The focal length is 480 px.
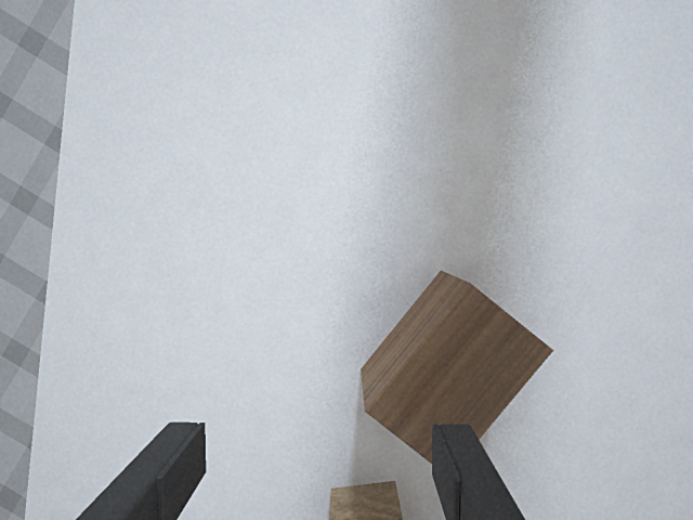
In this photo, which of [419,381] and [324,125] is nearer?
[419,381]

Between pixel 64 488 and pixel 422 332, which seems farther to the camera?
pixel 64 488

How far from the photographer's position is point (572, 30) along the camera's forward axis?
0.190 meters

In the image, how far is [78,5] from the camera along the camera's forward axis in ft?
0.625

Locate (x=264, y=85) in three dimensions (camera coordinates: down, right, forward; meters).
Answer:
(-0.070, -0.033, 0.192)

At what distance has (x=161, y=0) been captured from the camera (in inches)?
7.49

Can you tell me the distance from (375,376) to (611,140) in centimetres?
13.4

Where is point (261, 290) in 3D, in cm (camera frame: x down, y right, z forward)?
(1.3, -3.5, 19.7)

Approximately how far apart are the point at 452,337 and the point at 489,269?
0.188 ft

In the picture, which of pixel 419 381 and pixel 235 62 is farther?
pixel 235 62

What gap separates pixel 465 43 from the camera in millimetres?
191

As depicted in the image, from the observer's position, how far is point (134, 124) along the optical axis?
0.193m

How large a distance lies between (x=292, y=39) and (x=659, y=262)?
0.571ft

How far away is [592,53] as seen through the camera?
0.627ft

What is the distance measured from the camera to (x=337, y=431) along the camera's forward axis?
0.201 metres

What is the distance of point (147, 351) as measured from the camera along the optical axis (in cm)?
19.9

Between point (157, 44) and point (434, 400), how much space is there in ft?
0.560
